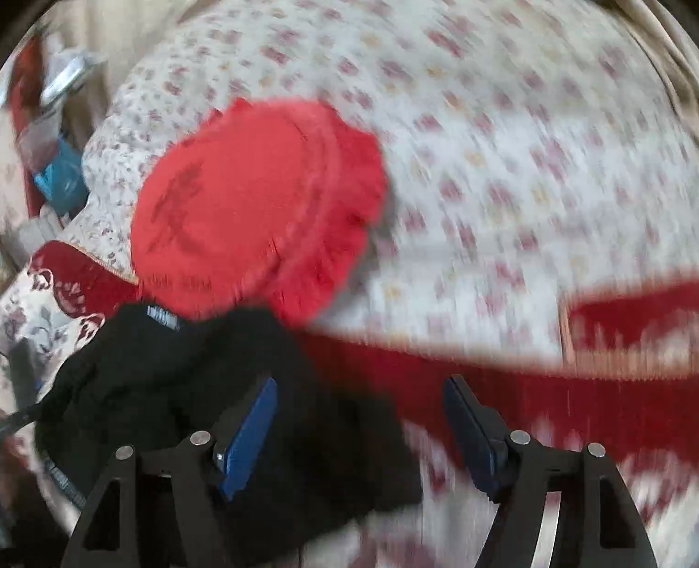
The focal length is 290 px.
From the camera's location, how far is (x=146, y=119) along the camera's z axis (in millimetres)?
442

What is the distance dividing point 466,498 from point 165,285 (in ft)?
1.293

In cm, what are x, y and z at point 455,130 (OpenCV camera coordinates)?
(14.0, -21.0, 32.6)

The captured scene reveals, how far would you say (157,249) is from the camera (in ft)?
1.032

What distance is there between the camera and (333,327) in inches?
13.77

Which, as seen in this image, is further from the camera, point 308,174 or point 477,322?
point 477,322

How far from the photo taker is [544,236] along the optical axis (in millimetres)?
298

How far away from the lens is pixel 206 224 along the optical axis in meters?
0.294

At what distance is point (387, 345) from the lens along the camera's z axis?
27.7 centimetres

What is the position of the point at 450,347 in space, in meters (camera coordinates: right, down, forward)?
(0.118, 0.074, 0.314)

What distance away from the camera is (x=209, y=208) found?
0.965 ft

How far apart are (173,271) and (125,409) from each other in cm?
17.6

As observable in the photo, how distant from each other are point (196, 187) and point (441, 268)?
1.061 feet

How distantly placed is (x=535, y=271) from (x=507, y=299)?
55 millimetres

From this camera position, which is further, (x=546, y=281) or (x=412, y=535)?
(x=546, y=281)

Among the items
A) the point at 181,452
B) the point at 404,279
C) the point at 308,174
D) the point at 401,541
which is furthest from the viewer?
the point at 404,279

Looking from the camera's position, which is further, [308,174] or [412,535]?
[308,174]

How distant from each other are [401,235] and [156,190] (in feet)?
1.171

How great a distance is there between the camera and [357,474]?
15.9 cm

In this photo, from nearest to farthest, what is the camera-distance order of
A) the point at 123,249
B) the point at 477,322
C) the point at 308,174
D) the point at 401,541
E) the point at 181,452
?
the point at 181,452 < the point at 401,541 < the point at 308,174 < the point at 477,322 < the point at 123,249

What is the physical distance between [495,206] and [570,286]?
151mm

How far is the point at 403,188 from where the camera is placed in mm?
341

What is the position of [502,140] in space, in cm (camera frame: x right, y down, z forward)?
(20.3, -19.8, 30.9)
